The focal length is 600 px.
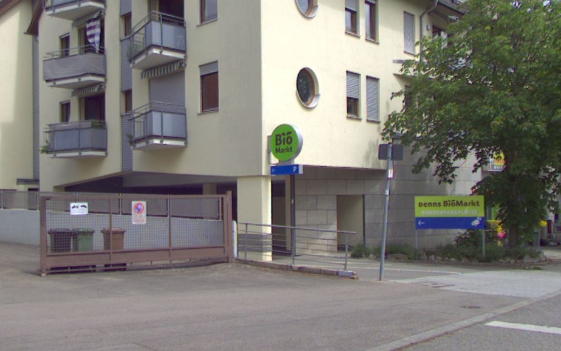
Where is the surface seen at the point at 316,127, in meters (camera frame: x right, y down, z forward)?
(1.08, -1.45, 19.59)

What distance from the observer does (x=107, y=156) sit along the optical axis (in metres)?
22.4

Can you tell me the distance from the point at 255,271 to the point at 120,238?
123 inches

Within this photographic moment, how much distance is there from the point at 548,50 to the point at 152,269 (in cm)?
1312

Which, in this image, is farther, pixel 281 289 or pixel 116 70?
pixel 116 70

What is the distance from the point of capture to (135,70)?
21416 millimetres

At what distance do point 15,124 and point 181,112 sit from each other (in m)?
12.7

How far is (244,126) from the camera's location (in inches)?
710

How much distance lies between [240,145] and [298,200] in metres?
3.93

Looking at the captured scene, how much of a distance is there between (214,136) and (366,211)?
685 cm

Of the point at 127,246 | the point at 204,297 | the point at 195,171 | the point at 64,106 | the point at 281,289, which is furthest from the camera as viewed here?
the point at 64,106

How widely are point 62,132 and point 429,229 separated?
570 inches

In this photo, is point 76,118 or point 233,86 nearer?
point 233,86

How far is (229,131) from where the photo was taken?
18.4 metres

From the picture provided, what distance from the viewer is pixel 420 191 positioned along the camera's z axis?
24.3 metres

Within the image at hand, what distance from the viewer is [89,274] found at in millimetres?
12097

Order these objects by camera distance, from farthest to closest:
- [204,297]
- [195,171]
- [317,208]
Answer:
[317,208] > [195,171] > [204,297]

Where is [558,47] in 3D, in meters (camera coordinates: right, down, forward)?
(7.67, -3.44, 18.82)

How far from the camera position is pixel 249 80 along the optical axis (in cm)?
1796

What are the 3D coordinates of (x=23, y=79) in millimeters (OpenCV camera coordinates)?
(-12527, -4543, 28063)

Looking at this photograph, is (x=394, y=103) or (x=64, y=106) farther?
(x=64, y=106)

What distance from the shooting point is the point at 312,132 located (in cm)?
1941

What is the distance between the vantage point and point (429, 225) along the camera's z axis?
20098mm
